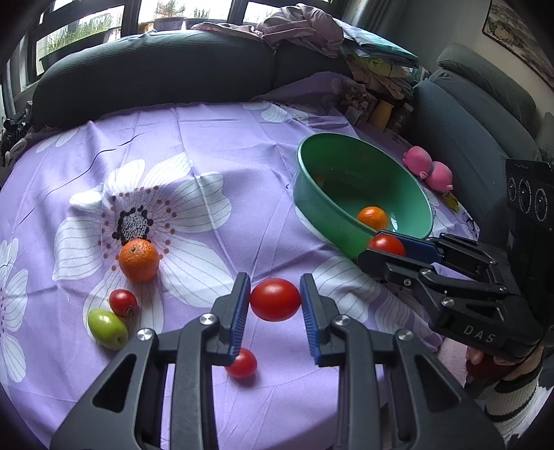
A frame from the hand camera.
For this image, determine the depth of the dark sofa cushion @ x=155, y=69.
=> 0.352 m
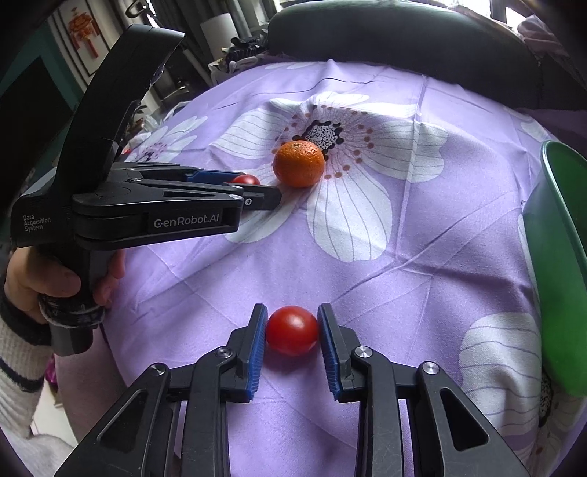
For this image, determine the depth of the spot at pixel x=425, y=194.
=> 0.139 m
